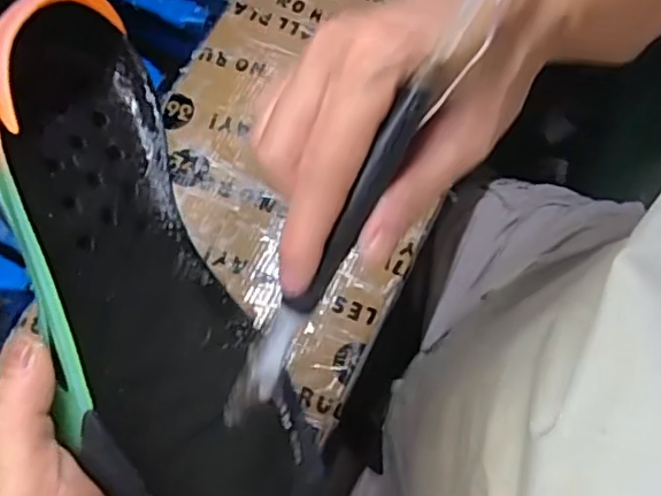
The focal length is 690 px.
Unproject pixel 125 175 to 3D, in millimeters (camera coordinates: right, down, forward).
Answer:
(-94, -33, 315)

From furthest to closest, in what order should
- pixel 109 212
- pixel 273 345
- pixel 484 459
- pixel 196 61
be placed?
pixel 196 61 > pixel 484 459 > pixel 109 212 > pixel 273 345

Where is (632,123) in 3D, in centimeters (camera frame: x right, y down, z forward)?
(27.4, -11.3, 62.5)

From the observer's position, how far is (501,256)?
592 millimetres

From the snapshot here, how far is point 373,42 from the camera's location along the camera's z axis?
0.764 feet

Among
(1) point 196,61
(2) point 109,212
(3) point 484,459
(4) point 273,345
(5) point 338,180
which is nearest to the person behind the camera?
(5) point 338,180

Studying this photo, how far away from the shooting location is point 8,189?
10.62 inches

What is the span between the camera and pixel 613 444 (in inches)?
10.98

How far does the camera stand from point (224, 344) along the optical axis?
0.337 m

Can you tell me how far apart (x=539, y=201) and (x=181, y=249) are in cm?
40.1

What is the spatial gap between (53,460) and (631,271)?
0.812 feet

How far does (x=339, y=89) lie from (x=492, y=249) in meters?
0.396

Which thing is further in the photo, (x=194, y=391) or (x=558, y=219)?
(x=558, y=219)

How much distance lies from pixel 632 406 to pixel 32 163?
0.873 ft

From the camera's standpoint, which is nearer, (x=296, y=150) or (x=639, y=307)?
(x=296, y=150)

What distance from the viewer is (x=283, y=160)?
0.251 meters

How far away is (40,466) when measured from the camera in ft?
0.825

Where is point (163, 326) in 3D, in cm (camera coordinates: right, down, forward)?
(-7.7, 3.6, 31.7)

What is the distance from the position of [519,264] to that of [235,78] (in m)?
0.280

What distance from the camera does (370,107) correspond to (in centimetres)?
23.5

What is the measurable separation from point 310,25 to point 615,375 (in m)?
0.402

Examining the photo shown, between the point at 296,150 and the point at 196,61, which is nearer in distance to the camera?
the point at 296,150

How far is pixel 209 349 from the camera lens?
0.330m
